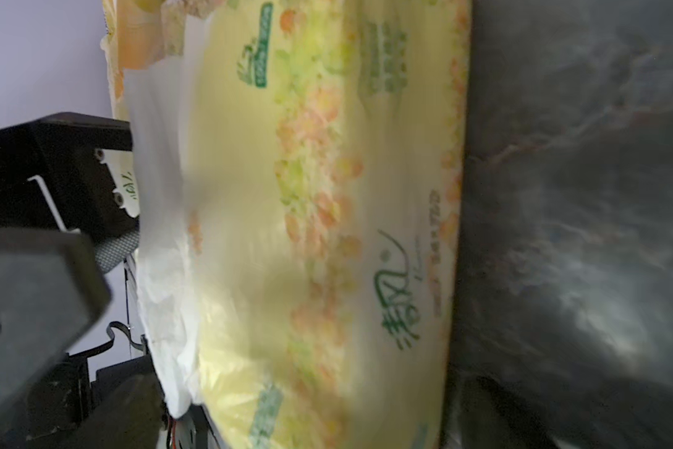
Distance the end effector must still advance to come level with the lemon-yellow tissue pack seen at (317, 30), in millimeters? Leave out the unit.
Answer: 15
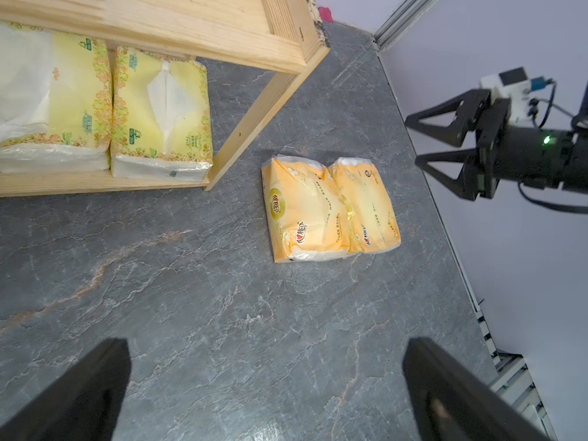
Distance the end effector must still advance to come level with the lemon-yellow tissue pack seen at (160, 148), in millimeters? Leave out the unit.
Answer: 207
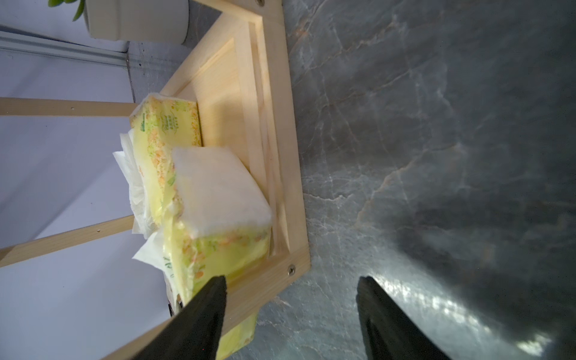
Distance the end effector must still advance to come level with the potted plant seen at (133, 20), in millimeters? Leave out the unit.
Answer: 163
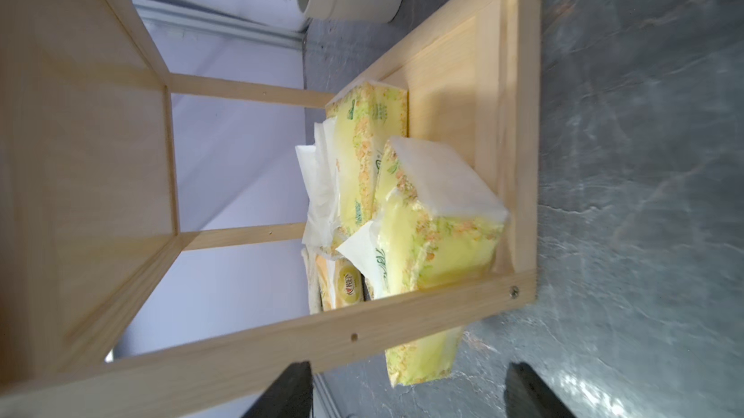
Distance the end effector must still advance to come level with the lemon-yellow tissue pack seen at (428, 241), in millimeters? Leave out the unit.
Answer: 58
